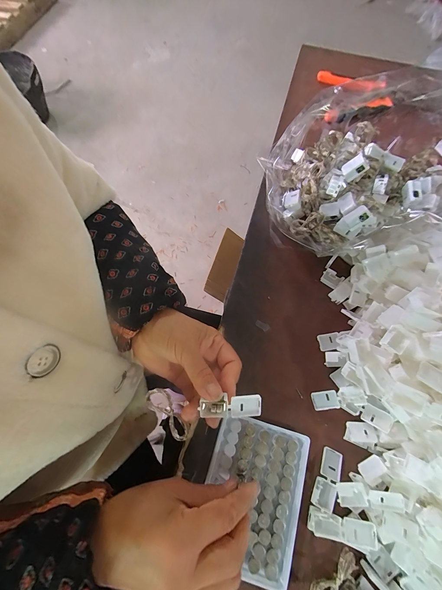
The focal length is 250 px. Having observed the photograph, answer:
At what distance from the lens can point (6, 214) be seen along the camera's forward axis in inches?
6.63

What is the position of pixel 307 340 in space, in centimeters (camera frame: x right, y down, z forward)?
(10.8, 5.7, 31.8)

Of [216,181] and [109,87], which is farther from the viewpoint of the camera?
[109,87]

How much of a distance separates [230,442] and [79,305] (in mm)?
204

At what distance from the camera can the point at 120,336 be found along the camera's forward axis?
0.264m

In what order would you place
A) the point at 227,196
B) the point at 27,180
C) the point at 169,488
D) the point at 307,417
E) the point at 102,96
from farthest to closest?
the point at 102,96
the point at 227,196
the point at 307,417
the point at 169,488
the point at 27,180

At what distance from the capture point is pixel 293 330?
32.5 cm

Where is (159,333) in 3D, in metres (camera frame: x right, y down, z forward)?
(-0.060, 0.038, 0.249)

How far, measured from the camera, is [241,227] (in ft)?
3.992

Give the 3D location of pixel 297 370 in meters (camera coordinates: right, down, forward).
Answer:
(0.092, 0.091, 0.308)

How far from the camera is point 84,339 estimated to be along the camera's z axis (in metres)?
0.216

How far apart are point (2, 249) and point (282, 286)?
292mm

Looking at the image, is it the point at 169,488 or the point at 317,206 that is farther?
the point at 317,206

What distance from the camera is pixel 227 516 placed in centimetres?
19.7

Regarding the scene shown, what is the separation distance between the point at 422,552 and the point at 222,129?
1794 mm

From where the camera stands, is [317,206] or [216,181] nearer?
[317,206]

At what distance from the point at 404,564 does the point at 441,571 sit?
0.096 feet

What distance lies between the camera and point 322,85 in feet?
1.718

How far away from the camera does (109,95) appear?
158.8cm

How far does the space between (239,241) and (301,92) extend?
0.446m

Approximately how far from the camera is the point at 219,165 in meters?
1.425

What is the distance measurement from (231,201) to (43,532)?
128.4 centimetres

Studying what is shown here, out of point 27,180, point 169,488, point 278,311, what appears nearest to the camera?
point 27,180
